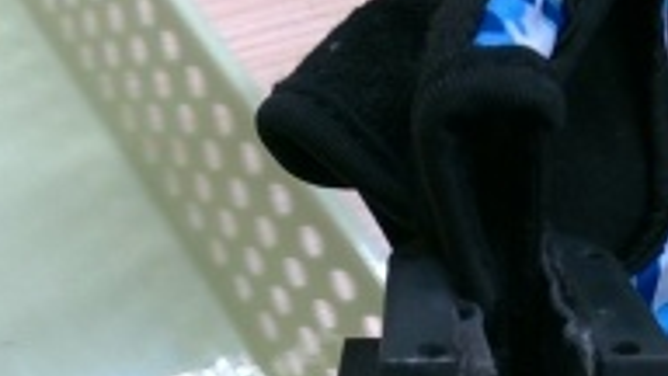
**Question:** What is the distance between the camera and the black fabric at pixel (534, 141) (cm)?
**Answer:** 8.4cm

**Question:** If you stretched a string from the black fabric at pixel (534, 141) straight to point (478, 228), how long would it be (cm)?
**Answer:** 1.2cm

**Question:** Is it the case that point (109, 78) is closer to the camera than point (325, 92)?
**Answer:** no

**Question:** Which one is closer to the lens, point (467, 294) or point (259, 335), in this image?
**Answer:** point (467, 294)

